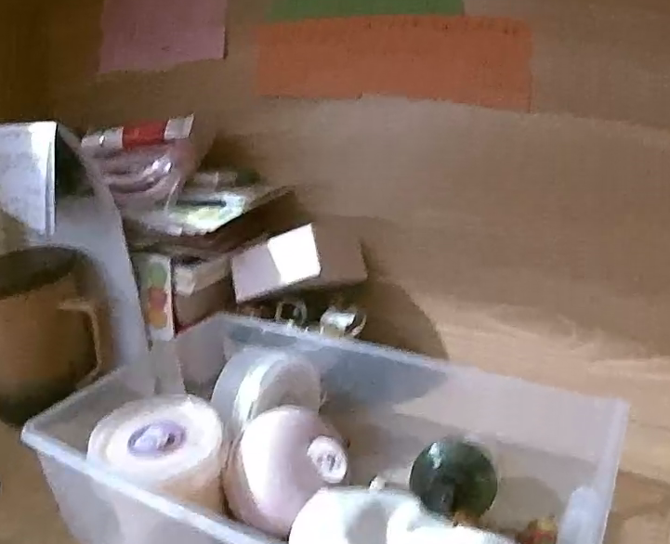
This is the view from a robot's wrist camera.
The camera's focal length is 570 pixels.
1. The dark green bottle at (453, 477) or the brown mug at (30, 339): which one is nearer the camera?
dark green bottle
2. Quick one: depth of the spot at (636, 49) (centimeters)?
31.4
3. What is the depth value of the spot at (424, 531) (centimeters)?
20.4
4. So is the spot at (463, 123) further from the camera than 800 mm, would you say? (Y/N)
N
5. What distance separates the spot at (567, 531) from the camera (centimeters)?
24.7
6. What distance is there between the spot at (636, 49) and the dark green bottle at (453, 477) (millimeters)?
287
